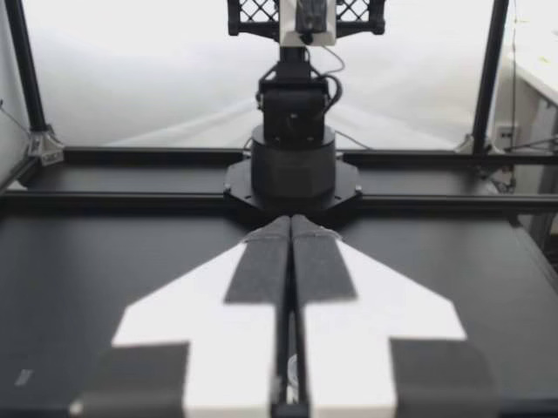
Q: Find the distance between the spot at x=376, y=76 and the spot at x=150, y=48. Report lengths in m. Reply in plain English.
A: Close to 0.378 m.
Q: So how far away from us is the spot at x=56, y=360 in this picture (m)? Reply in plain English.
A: Close to 0.532 m.
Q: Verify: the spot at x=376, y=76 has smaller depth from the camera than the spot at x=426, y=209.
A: Nope.
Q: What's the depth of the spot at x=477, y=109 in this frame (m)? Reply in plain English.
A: It's 0.918 m away.
